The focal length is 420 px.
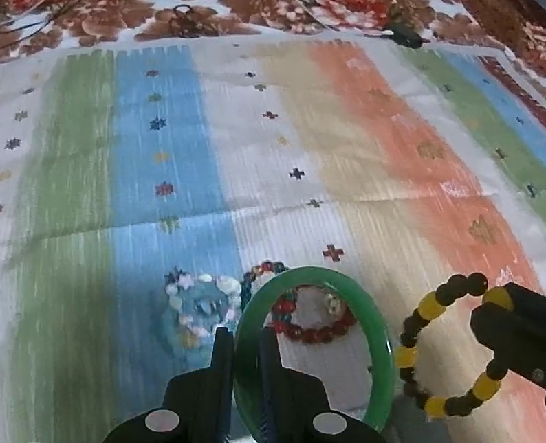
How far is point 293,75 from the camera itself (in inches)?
24.02

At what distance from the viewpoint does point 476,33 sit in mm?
849

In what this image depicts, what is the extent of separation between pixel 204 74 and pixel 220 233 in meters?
0.304

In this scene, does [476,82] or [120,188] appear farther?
[476,82]

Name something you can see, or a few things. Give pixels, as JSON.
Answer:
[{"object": "green bangle", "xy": [381, 356]}]

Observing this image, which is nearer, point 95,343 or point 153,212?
point 95,343

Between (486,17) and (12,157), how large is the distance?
3.477ft

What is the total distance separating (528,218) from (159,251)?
435mm

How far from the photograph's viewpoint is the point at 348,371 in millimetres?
313

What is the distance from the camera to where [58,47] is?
62.8cm

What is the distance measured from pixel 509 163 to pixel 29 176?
0.626 metres

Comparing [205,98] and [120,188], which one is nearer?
[120,188]

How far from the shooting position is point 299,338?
0.327 metres

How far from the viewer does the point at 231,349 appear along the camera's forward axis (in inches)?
4.24

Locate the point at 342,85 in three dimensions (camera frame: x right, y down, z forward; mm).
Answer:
(107, -205, 609)

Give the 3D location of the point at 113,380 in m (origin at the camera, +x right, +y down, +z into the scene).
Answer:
(-0.117, 0.118, 0.281)

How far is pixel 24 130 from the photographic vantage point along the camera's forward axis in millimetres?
468

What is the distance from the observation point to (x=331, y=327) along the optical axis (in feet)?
1.100
